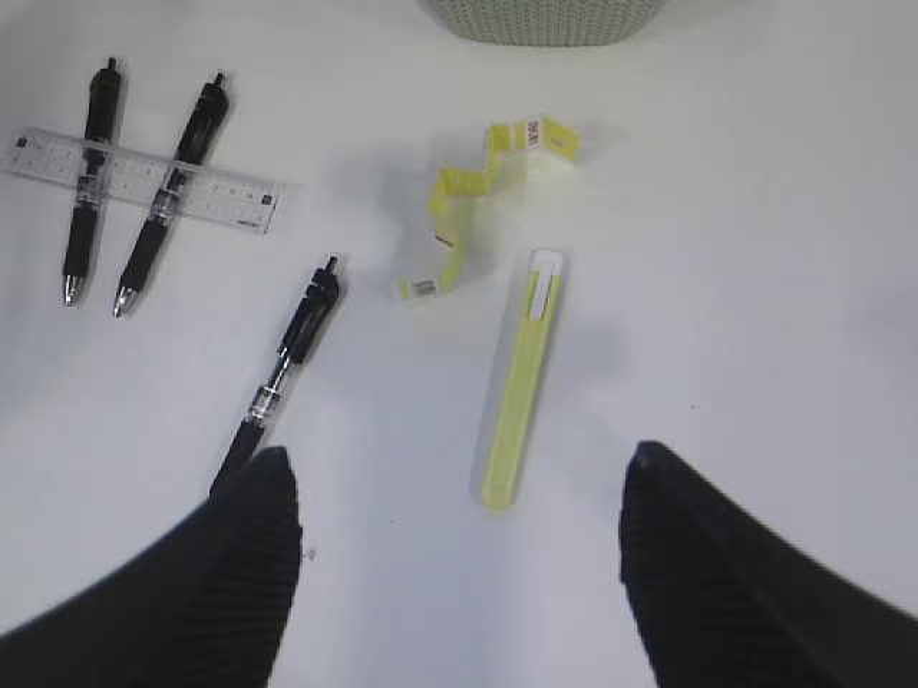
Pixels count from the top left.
1. Figure out whether the yellow-green knife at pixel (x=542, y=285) lies left or right of the hand.
right
2. Compute the lateral displacement of the ruler at pixel (x=231, y=199) from the center of the fingertips. Report lengths in meters.
left by 0.114
3. The ruler at pixel (x=231, y=199): still ahead of the fingertips after they advance 0.42 meters in the direction they face?
No.
4. Where do I need to move, side to side and up and down, to be pointing at the pen at pixel (x=211, y=106)? Report lengths in meters.
left by 0.129, up by 0.017
